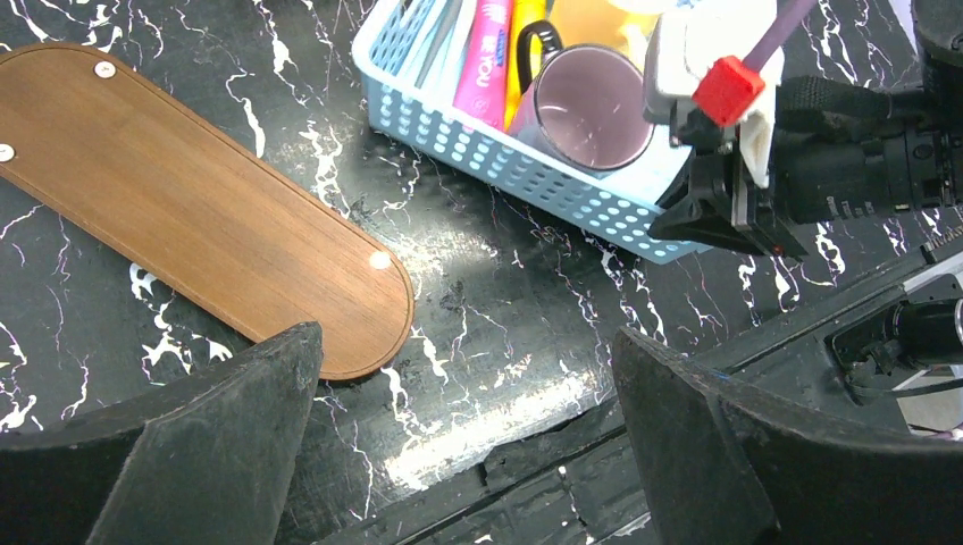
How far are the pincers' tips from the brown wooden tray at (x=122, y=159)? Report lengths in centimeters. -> 29
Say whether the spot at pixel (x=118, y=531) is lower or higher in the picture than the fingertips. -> lower
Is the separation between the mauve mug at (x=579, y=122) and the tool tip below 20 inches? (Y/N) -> Y
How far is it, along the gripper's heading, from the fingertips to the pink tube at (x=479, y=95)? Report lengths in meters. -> 0.27
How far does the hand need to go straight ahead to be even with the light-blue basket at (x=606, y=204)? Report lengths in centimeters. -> 18
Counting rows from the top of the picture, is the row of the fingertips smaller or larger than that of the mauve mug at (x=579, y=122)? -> larger
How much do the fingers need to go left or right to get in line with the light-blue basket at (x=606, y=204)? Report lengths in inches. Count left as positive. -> -4
